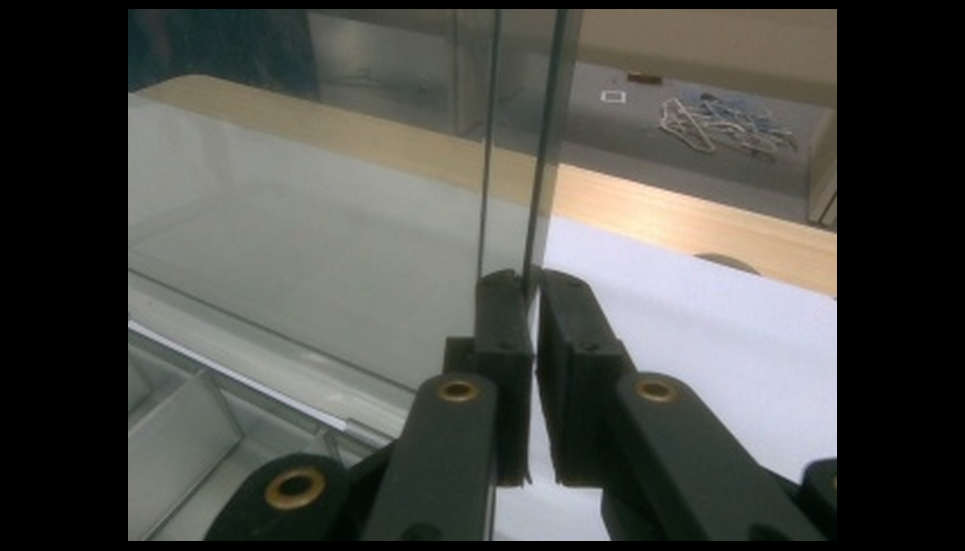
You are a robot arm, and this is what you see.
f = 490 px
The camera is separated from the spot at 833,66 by 1.22 meters.
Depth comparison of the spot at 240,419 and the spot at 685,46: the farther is the spot at 685,46.
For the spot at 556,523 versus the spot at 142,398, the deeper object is the spot at 142,398.
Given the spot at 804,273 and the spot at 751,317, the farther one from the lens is the spot at 804,273.
